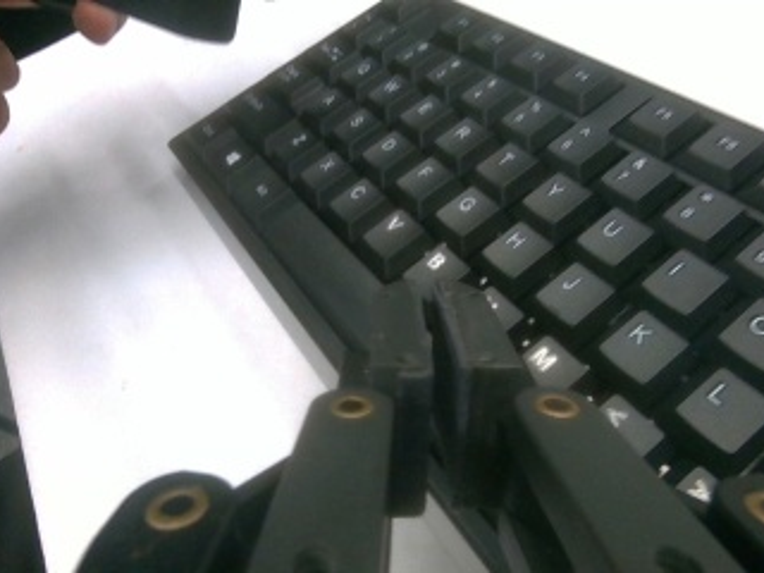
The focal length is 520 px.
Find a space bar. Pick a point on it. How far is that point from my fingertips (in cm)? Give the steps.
Where the fingertips would meet: at (419, 316), depth ≈ 11.2 cm
Space bar: at (340, 285), depth ≈ 14.3 cm
Ahead = object depth - fingertip depth = 14.3 - 11.2 = 3.1 cm
Right of the fingertips ≈ -1.9 cm
Down from the fingertips ≈ -0.7 cm
Total distance = √(ahead² + right² + down²) = √(3.1² + (-1.9)² + (-0.7)²) = 3.7 cm
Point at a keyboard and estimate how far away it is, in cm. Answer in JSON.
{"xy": [445, 151], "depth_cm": 15.9}
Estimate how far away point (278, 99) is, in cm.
20.1
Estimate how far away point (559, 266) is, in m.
0.130
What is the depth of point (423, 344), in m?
0.079
